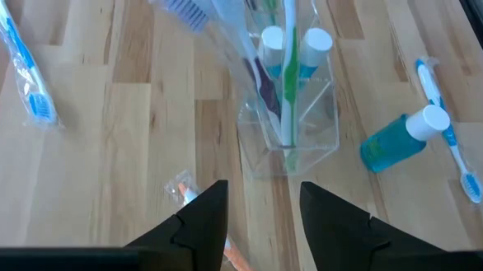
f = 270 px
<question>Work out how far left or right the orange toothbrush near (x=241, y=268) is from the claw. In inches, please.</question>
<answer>That's 0.5 in to the left.</answer>
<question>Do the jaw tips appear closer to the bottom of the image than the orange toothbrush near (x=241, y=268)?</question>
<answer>No.</answer>
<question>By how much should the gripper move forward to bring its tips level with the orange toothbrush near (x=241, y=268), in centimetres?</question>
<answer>Looks like 8.4 cm.</answer>
